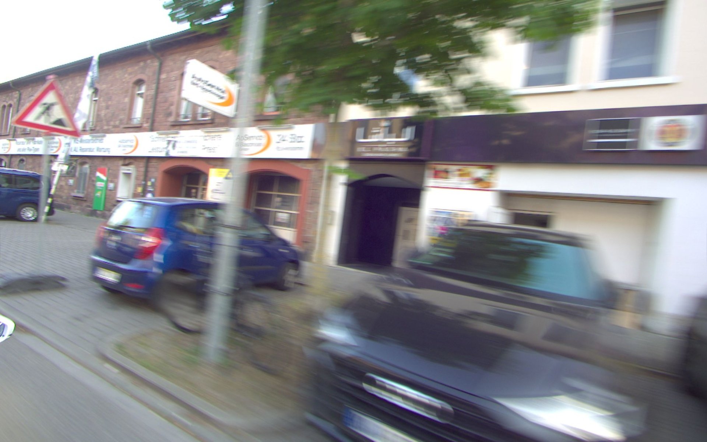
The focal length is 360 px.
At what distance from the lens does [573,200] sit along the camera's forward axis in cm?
801

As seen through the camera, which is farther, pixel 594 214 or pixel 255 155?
pixel 255 155

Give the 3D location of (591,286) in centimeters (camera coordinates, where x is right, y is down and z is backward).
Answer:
(183, 42, -281)

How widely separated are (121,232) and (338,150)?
3.13 m

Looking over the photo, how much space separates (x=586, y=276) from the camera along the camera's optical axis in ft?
9.64

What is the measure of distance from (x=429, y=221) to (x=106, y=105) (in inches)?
708

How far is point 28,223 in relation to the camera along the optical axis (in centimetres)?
1347

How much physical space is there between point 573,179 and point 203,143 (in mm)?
11973

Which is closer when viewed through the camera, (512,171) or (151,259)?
(151,259)

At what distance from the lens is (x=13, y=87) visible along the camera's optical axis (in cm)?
2525

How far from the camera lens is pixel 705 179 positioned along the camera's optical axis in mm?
6350

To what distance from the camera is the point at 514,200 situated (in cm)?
865

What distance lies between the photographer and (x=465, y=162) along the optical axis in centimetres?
849

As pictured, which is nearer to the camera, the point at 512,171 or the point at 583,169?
the point at 583,169

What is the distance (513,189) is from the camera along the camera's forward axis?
7.95 m

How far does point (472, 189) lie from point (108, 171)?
1733 cm

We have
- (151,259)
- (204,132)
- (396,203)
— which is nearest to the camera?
(151,259)

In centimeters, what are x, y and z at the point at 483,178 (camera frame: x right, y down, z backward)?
(293, -115, -830)

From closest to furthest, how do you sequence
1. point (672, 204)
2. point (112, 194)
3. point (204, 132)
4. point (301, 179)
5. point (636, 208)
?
point (672, 204), point (636, 208), point (301, 179), point (204, 132), point (112, 194)

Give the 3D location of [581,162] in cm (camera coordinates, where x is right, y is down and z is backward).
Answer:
(448, -129, -719)

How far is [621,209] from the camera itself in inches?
298

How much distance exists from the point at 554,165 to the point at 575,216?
4.22 feet

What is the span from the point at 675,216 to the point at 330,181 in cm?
633
